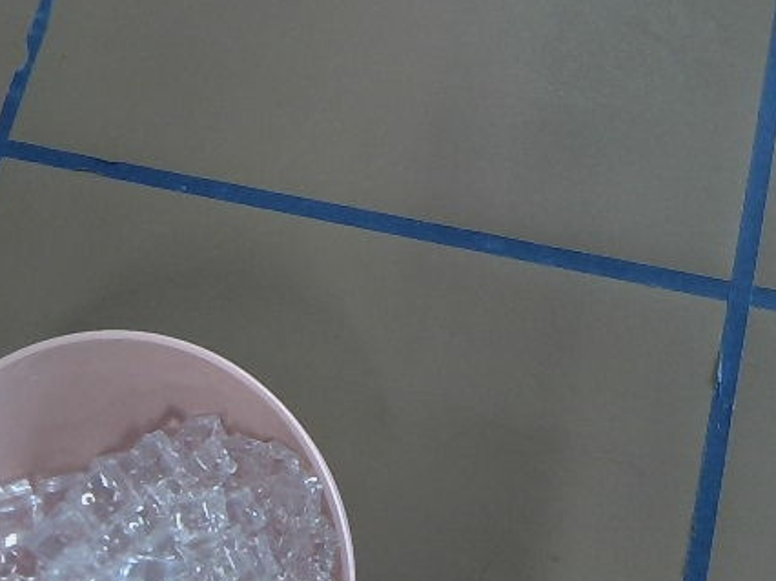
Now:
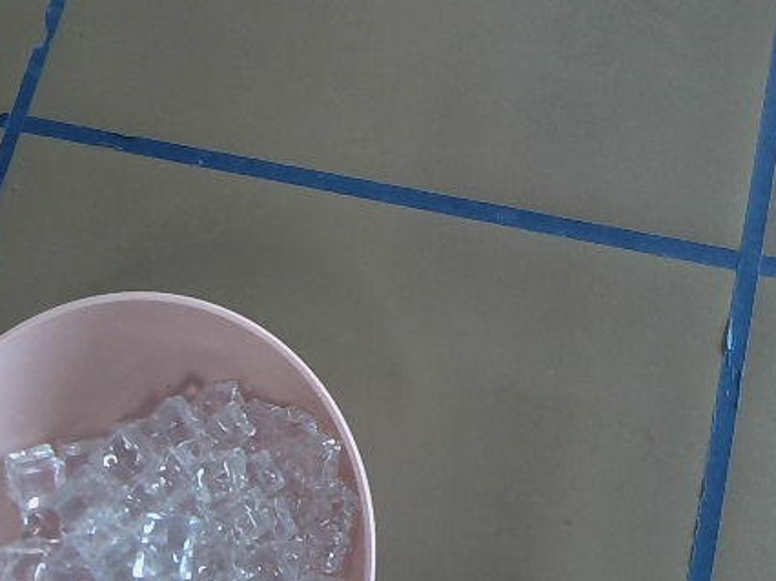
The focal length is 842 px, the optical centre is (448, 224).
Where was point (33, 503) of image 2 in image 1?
[10, 540]
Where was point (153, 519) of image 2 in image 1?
[130, 563]
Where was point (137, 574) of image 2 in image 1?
out of view
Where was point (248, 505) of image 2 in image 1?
[227, 546]
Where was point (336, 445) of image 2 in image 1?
[317, 483]
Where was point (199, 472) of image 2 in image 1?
[177, 513]
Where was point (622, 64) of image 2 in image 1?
[611, 90]
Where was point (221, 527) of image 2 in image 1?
[199, 568]
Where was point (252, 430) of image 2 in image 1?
[233, 467]
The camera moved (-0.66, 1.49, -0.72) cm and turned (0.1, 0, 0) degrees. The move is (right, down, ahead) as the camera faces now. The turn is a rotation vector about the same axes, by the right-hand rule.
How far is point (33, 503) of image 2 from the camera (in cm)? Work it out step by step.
Same point in image 1: (10, 540)
Lens distortion: small
With the camera's turn undone = (10, 540) rotated by (-0.1, 0, 0) degrees = (10, 542)
Shift in y = 542 − 503 = 39 px
Pixels from centre = 542 − 224 = 318 px
Depth = (focal length × move down − pixels from centre × move ahead) ÷ shift = (842 × 1.49 − 318 × (-0.72)) ÷ 39 = (1254.58 − (-228.96)) ÷ 39 = 1483.54 ÷ 39 = 38.0 cm
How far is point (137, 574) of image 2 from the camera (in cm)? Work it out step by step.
Same point in image 1: out of view, so can't triangulate
Depth ≈ 35.9 cm
